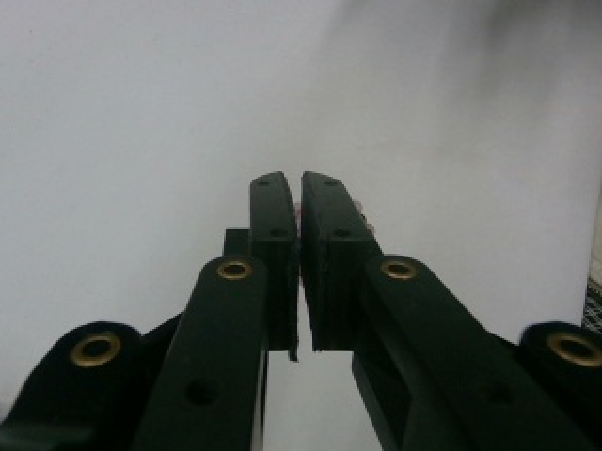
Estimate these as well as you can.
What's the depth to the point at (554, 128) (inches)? 9.0 in
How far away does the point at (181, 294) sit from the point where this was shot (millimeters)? 195 mm
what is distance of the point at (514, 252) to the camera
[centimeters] 20.1 cm
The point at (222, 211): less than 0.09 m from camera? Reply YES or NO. NO
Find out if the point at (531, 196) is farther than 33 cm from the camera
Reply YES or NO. NO
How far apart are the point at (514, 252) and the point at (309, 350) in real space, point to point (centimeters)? 10.7 cm
